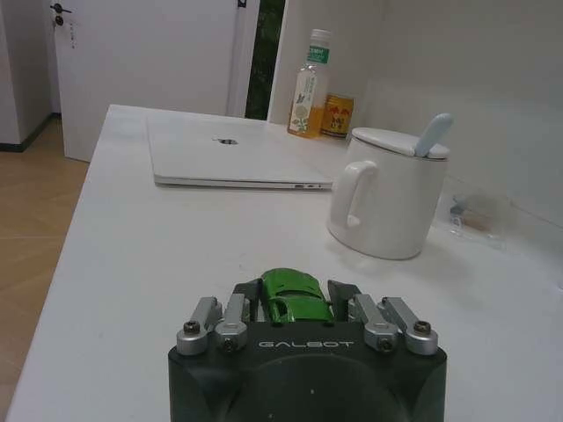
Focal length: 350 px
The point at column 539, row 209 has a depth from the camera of 47.1 cm.
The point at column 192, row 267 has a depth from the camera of 23.3 cm.
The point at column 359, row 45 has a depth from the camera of 78.1 cm.
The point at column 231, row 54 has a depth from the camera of 196.3 cm.
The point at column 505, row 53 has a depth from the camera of 51.5 cm.
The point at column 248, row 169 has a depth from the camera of 41.2 cm.
